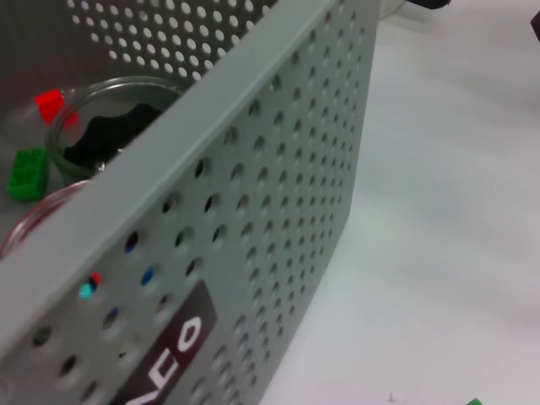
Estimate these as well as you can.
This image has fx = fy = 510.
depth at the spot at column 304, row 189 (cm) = 16.2
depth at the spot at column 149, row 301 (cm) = 9.9
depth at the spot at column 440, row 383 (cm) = 21.1
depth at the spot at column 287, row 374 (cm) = 21.7
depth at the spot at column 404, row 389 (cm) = 21.0
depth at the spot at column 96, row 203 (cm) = 7.3
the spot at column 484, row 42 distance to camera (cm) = 36.9
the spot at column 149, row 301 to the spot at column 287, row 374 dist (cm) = 13.3
